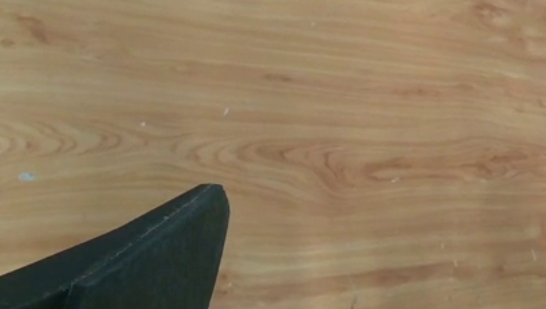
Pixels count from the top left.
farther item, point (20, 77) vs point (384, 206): point (384, 206)
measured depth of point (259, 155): 48.2 centimeters
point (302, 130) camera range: 50.1 centimeters
